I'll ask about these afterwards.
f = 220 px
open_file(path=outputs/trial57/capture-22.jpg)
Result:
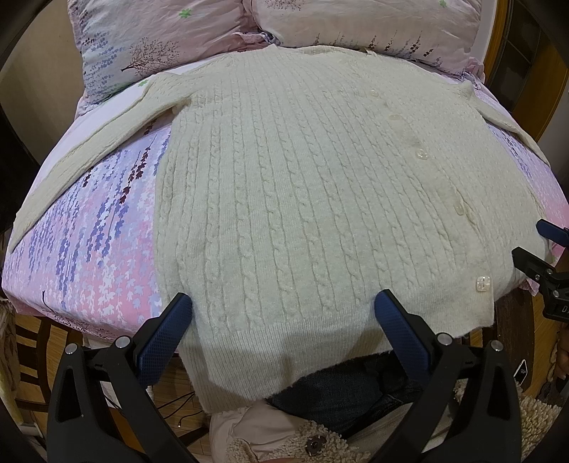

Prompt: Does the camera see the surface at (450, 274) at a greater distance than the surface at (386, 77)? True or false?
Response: False.

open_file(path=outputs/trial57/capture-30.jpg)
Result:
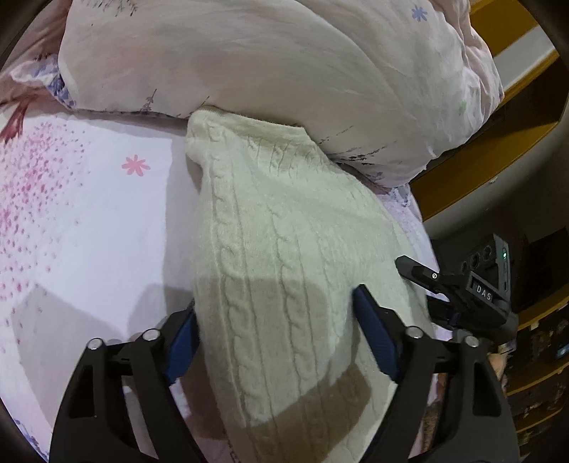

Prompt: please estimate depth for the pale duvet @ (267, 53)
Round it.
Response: The camera is separated from the pale duvet @ (267, 53) by 10 cm.

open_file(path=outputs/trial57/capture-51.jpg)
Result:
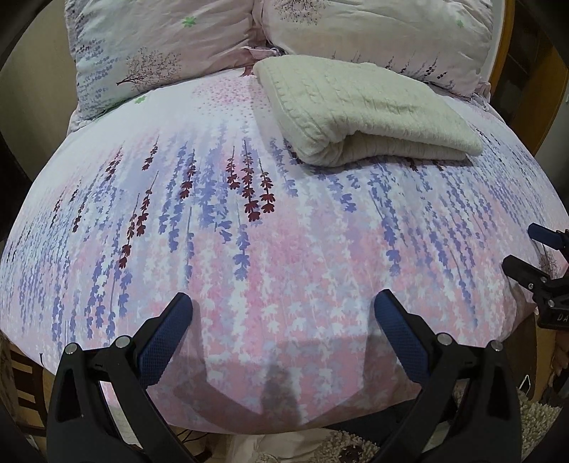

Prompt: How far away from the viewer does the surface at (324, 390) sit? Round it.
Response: The z-distance from the camera to the surface at (324, 390) is 9 cm.

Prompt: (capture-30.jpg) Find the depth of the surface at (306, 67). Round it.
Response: From the lens, the surface at (306, 67) is about 12 cm away.

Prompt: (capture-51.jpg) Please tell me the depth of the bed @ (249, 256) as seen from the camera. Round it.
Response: The distance from the camera to the bed @ (249, 256) is 13 cm.

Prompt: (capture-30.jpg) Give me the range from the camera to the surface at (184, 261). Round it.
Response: In camera coordinates, the surface at (184, 261) has a depth of 12 cm.

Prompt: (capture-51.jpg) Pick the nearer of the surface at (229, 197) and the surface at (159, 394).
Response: For the surface at (229, 197) versus the surface at (159, 394), closer to the camera is the surface at (159, 394).

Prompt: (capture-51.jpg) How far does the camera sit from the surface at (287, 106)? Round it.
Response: Along the camera's viewing axis, the surface at (287, 106) is 15 cm out.

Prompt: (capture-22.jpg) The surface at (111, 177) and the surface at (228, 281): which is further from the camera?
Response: Comparing how far the surface at (111, 177) and the surface at (228, 281) are from the camera, the farther is the surface at (111, 177).

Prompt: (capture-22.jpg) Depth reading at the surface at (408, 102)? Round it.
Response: The camera is separated from the surface at (408, 102) by 21 cm.

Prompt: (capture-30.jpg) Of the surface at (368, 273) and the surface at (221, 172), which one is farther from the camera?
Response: Of the surface at (221, 172) and the surface at (368, 273), the one sitting further away is the surface at (368, 273).

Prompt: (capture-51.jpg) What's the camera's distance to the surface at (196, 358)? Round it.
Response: The camera sees the surface at (196, 358) at a depth of 10 cm.

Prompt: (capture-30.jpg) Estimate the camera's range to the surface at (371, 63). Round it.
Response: The depth of the surface at (371, 63) is 12 cm.

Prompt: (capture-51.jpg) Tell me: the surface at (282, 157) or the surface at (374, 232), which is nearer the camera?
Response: Depth-wise, of the surface at (282, 157) and the surface at (374, 232), the nearer is the surface at (374, 232).

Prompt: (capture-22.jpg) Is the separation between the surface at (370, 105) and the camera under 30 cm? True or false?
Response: True.

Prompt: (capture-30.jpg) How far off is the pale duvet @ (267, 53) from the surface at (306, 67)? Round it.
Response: The straight-line distance between the surface at (306, 67) and the pale duvet @ (267, 53) is 3 cm.

